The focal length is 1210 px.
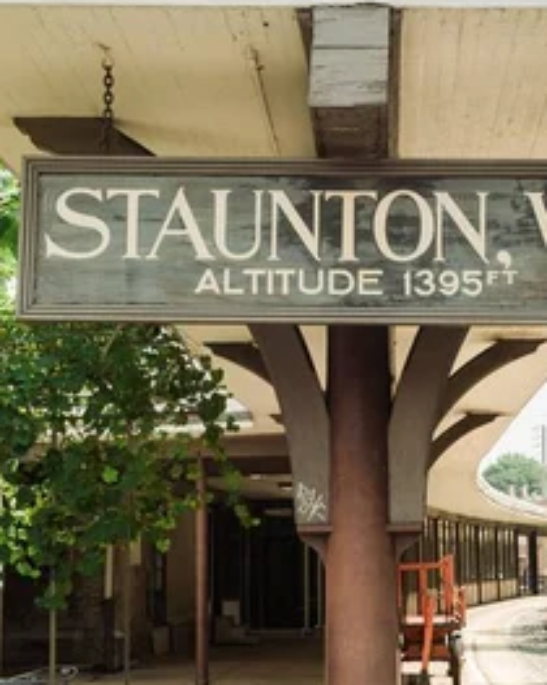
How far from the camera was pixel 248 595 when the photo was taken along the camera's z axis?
95.1ft

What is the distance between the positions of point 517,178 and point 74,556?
500cm

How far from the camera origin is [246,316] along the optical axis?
3458 mm

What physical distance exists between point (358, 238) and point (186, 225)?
496 mm

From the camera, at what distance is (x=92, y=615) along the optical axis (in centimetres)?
1950

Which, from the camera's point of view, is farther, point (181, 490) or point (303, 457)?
point (181, 490)

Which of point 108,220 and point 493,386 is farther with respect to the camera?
point 493,386

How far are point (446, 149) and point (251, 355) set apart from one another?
2001 mm

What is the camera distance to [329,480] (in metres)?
4.85

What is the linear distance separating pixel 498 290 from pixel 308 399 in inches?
59.2

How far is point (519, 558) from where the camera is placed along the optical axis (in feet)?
187

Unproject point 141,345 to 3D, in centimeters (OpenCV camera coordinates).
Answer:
(-78, 2, 726)

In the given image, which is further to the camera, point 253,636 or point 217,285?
point 253,636

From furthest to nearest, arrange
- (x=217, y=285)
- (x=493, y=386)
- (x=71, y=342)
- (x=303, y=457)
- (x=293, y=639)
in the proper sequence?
1. (x=293, y=639)
2. (x=493, y=386)
3. (x=71, y=342)
4. (x=303, y=457)
5. (x=217, y=285)

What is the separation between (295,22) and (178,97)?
0.78 metres

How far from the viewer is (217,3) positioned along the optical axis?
12.5 ft

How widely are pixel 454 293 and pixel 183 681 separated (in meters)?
16.1

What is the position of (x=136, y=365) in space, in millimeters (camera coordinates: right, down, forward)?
(-793, 143, 7113)

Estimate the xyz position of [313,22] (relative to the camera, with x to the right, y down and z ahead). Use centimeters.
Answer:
(13, -98, 383)

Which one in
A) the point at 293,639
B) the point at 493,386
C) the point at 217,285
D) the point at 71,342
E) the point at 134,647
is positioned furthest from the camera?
the point at 293,639

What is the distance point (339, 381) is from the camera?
4.97 m

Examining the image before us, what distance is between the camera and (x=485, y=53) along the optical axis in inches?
162

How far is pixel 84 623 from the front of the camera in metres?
19.6
